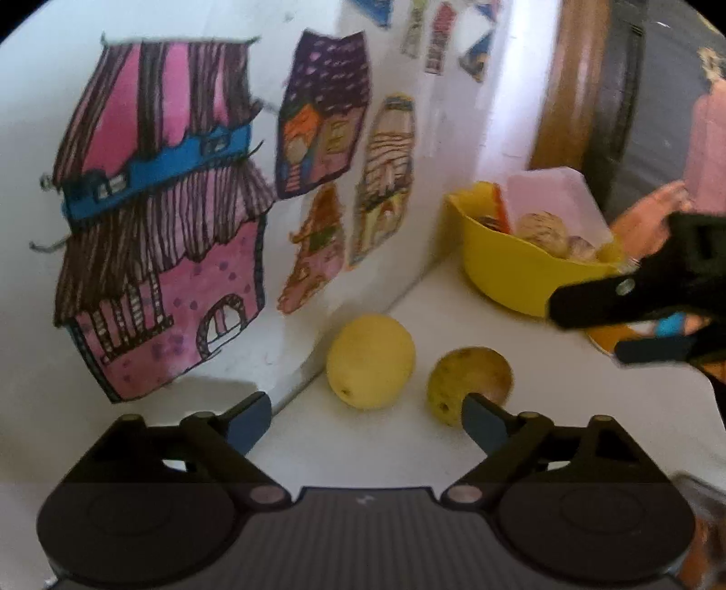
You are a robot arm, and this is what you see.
> I want to know how far the yellow fruit at (371, 361) is from the camera.
7.6 inches
> What is the true 3D distance from the yellow fruit at (371, 361) to the point at (132, 258)?
5.6 inches
> At what distance from the camera does the point at (461, 91) appear?
10.0 inches
